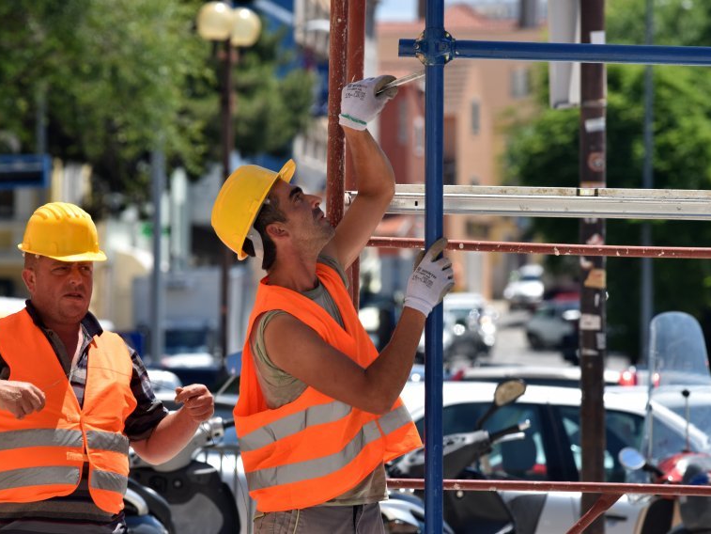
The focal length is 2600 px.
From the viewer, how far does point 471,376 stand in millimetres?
18439

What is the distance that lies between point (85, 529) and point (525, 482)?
1.89m

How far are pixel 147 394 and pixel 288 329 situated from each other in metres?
1.56

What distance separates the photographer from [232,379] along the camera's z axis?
12.7m

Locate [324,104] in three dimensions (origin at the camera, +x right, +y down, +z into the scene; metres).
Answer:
(-0.83, -4.33, 69.62)

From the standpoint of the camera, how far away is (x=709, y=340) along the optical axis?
2304 inches

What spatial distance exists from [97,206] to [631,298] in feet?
39.9

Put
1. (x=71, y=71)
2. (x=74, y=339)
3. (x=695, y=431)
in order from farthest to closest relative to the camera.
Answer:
1. (x=71, y=71)
2. (x=695, y=431)
3. (x=74, y=339)

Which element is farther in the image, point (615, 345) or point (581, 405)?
point (615, 345)

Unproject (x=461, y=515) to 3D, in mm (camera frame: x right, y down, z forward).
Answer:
(514, 1204, 12610)

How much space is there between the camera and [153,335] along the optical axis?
41996 mm

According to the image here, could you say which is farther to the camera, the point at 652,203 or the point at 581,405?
the point at 581,405

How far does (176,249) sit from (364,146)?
230 ft

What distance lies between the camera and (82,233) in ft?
25.5

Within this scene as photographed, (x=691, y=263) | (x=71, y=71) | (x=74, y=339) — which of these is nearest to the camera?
(x=74, y=339)

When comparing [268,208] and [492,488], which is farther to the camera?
[492,488]

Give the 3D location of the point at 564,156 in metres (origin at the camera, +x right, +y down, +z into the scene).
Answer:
(4.79, -2.52, 59.54)

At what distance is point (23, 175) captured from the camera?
1583 inches

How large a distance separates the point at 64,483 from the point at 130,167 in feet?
162

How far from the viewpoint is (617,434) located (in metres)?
14.6

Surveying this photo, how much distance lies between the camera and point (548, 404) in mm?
14244

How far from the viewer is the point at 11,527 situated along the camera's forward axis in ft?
23.6

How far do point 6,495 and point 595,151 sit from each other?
7081 millimetres
